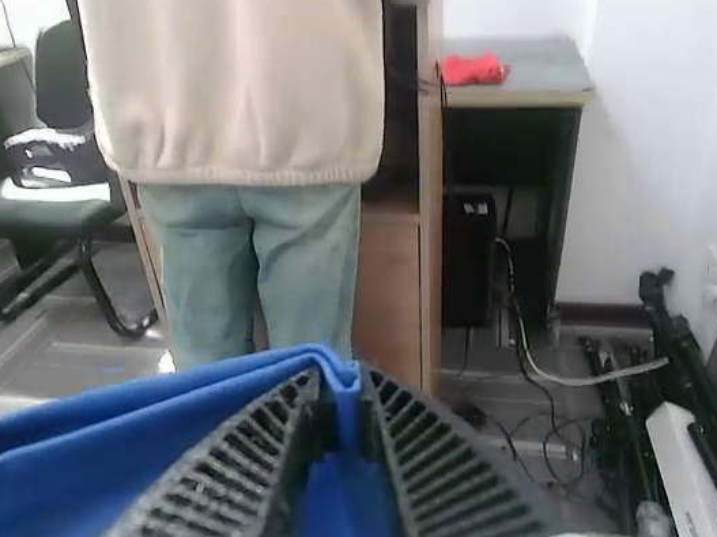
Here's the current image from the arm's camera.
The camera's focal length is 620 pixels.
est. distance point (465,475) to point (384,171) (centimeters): 97.3
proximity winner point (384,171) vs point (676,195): point (384,171)
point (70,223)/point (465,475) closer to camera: point (465,475)
